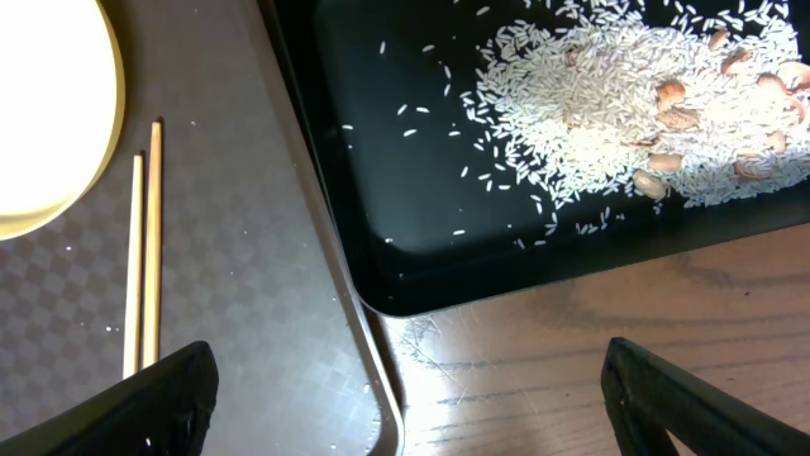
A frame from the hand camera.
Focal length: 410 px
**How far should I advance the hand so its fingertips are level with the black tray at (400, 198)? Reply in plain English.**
It's 0.153 meters.

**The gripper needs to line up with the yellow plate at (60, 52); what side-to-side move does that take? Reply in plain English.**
0.196 meters to the left, more or less.

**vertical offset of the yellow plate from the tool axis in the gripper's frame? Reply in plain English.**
0.065 meters up.

